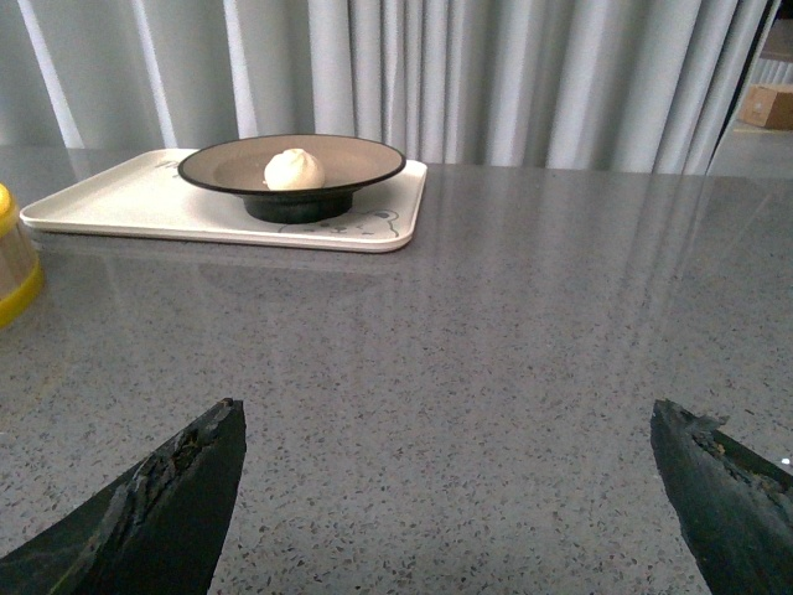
Prompt: 83 centimetres forward along the gripper axis — would that still leave it short of the bun? Return a boolean.
Response: False

Prompt: Before grasping the bun, does the gripper need to go left? Return a boolean.
Response: True

